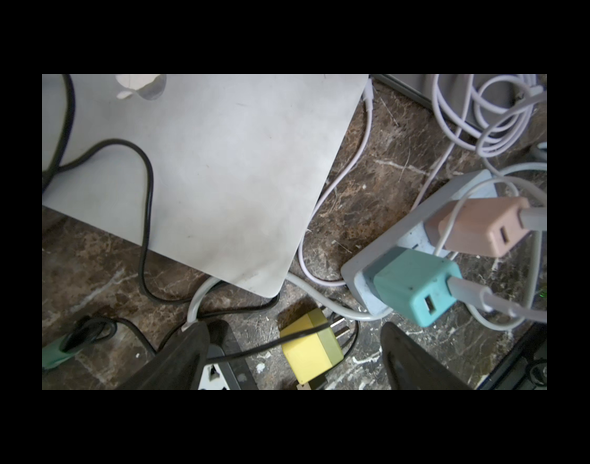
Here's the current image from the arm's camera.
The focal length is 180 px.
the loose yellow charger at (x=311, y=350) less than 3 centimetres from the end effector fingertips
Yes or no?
no
